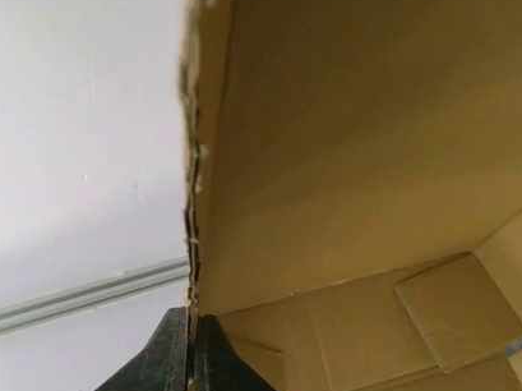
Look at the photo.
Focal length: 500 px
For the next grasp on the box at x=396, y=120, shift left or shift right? right
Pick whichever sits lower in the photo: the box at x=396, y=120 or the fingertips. the fingertips
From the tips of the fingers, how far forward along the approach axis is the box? 58 millimeters
